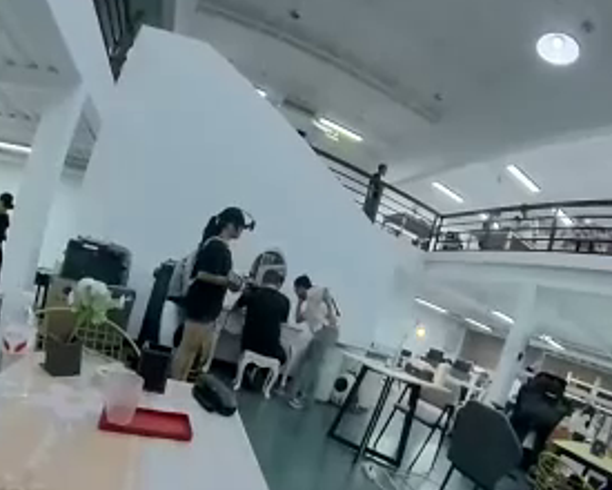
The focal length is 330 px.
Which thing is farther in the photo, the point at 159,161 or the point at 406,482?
the point at 159,161

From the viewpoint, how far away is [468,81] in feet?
16.56

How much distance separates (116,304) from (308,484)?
5.258ft

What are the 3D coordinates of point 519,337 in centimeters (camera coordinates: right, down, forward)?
(305.8, 111.6, 433.9)

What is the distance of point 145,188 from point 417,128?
445.0cm

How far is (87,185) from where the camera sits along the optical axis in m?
3.10

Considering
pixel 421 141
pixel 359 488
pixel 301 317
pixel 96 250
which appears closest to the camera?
pixel 359 488

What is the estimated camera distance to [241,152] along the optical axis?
3.83 metres

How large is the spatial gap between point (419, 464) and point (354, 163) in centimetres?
479.7

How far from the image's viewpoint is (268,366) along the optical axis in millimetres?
3175

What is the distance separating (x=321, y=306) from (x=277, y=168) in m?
1.67

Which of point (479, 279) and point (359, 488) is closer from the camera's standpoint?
point (359, 488)

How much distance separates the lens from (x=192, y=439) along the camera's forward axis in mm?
585

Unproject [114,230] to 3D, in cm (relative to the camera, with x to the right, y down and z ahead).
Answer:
(-189.3, -23.4, 312.6)

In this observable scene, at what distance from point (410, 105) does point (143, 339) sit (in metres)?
5.28

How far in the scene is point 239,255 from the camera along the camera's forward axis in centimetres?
371.1

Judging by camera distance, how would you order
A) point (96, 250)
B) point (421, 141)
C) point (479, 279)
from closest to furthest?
point (96, 250)
point (479, 279)
point (421, 141)

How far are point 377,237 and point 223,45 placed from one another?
149.88 inches

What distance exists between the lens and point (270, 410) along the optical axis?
272.2 cm

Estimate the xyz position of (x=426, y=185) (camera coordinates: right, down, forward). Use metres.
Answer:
(2.122, -1.097, 6.164)

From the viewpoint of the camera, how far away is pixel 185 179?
351.5 centimetres

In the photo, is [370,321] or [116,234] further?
[370,321]

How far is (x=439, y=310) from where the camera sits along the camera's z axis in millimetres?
5304
